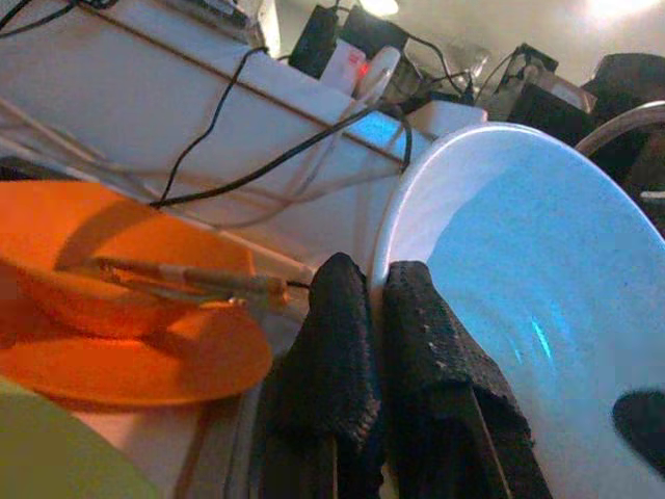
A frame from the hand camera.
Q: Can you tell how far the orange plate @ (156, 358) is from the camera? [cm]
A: 27.9
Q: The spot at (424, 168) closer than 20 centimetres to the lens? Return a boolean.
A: true
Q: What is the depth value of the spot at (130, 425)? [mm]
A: 223
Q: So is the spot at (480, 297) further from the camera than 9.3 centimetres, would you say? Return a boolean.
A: true
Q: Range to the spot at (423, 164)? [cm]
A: 10.1
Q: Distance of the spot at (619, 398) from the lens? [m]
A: 0.165
